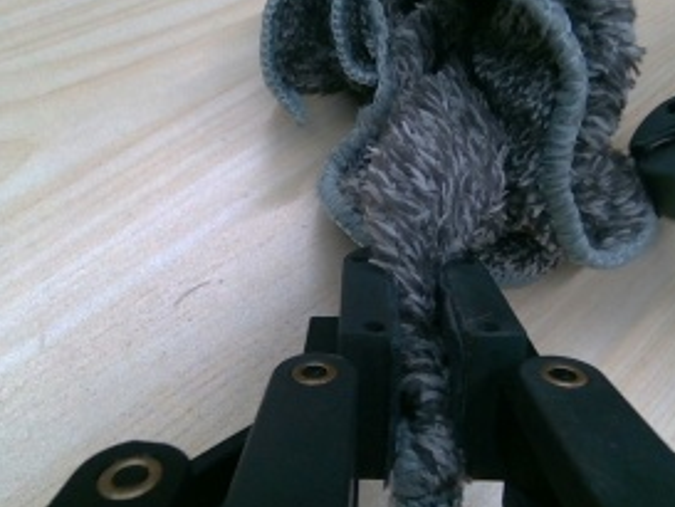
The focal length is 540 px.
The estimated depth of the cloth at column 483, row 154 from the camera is 3.6 in.
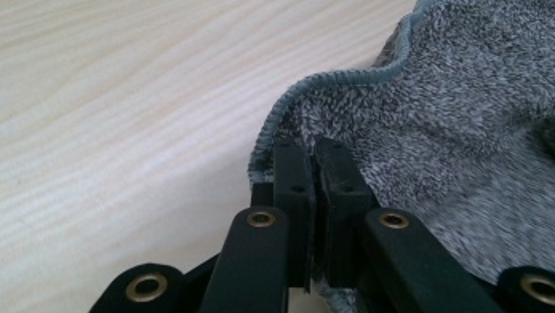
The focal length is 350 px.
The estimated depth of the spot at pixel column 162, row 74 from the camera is 8.0 in.
